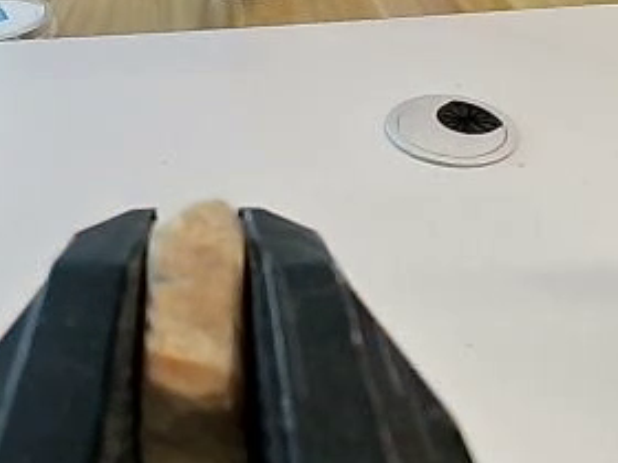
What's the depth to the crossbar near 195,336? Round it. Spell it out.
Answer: Three inches.
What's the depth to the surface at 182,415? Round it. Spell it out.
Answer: Three inches.
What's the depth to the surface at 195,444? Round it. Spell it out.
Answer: Three inches.
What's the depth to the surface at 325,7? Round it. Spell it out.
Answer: Seventeen inches.
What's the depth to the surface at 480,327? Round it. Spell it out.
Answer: Eight inches.
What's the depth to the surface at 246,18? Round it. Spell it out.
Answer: Sixteen inches.
